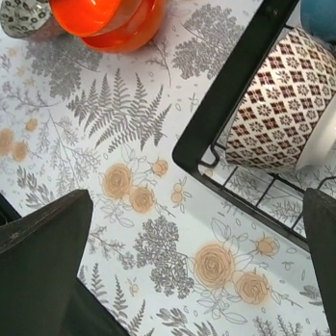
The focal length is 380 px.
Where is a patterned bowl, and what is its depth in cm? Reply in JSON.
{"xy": [286, 102], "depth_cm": 23.8}
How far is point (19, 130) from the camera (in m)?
0.519
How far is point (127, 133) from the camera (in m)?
0.433
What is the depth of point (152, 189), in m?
0.402
